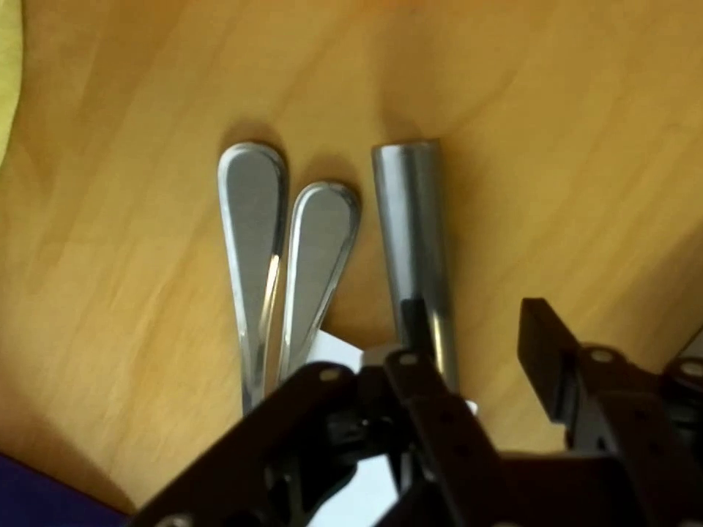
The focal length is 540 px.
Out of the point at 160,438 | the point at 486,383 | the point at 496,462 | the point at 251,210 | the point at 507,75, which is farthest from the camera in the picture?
the point at 160,438

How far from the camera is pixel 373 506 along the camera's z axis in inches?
9.25

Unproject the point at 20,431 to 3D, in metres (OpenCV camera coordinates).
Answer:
(-0.142, 0.073, 0.240)

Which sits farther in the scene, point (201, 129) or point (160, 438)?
point (160, 438)

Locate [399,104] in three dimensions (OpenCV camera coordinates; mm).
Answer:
(16, -52, 174)

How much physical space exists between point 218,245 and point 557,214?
0.121m

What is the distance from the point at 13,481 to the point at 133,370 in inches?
2.98

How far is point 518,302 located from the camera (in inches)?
7.70

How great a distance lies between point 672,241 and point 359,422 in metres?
0.135

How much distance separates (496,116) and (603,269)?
68mm

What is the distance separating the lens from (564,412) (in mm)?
131

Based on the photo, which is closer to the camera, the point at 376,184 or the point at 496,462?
the point at 496,462

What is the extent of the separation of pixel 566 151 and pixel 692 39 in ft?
0.158

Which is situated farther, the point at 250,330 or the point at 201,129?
the point at 250,330

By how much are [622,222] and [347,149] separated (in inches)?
3.86

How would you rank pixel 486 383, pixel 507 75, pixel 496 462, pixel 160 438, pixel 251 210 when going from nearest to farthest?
pixel 496 462 → pixel 507 75 → pixel 251 210 → pixel 486 383 → pixel 160 438

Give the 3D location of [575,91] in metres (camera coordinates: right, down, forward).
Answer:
(0.071, -0.055, 0.167)

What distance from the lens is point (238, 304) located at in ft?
0.658

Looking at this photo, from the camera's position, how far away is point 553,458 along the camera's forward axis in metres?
0.094

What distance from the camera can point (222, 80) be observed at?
0.176 metres

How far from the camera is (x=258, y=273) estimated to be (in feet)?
0.645

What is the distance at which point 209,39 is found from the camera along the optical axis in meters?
0.171

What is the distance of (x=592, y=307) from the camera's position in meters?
0.193
